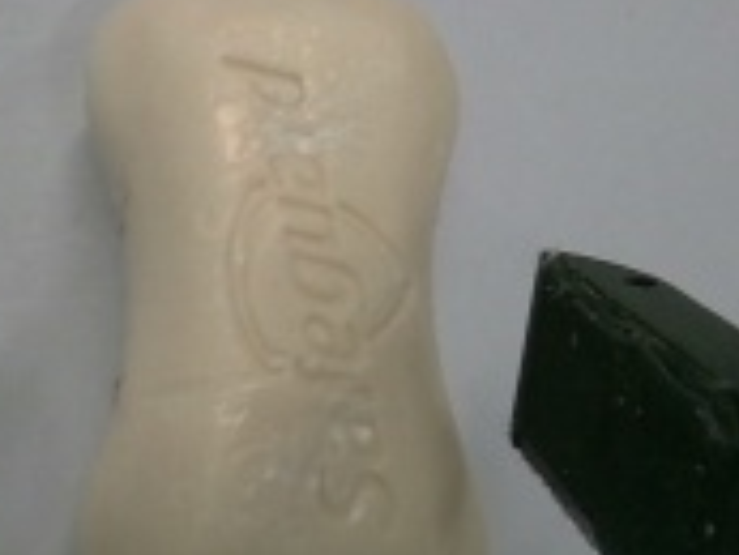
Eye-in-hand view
**Give me the depth of the soap bar near (275, 322).**
10.7 cm

**does the surface at (44, 121) sit closer to the lens than the surface at (634, 70) does**
Yes

**depth of the surface at (655, 540)**
9.0 cm

**Camera distance of the surface at (659, 540)?**
8.9 cm

**How far into the scene is the surface at (681, 91), counting from the camera?**
17.6 cm

**between the surface at (467, 382) and the surface at (642, 476) which is further from camera**
The surface at (467, 382)

**How far is the surface at (681, 91) to the soap bar near (275, 322)?**
9.9 cm

